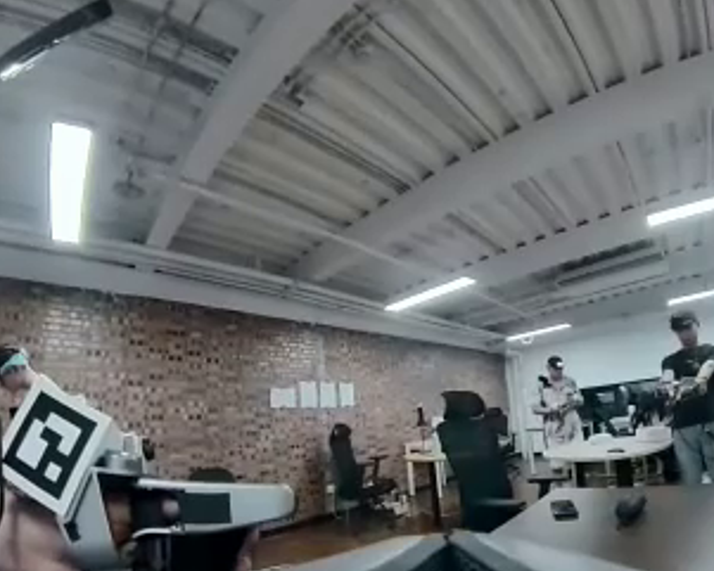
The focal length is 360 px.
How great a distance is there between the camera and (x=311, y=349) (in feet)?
14.631

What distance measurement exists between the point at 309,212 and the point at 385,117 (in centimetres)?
132.9

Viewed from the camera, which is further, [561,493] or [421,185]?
[421,185]

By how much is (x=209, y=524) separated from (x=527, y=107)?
2.673m

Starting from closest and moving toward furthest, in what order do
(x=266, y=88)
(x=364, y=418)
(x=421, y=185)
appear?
(x=266, y=88) → (x=421, y=185) → (x=364, y=418)

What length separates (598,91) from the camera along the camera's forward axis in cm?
190.3

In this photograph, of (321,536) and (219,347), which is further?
(219,347)

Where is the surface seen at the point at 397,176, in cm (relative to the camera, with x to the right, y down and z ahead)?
(31.1, -90.5, 297.7)

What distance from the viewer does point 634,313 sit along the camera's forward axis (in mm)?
4537

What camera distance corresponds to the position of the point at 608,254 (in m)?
3.962

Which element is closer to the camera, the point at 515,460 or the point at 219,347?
the point at 219,347

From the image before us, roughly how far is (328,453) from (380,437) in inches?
34.40

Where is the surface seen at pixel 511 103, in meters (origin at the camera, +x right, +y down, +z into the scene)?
(0.943, -1.239, 2.157)

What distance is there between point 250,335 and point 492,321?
3.609m

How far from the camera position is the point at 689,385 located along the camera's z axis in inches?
51.17

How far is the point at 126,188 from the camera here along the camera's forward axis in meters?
2.783

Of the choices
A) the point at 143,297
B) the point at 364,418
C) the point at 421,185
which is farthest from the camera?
the point at 364,418

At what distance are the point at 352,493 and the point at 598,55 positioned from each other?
14.010 feet

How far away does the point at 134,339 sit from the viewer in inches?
128.62

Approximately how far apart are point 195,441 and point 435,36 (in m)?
3.740

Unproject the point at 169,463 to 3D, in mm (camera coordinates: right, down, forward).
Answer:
(-1828, 1561, 3033)

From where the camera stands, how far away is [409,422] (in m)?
5.004

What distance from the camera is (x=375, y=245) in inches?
133.25
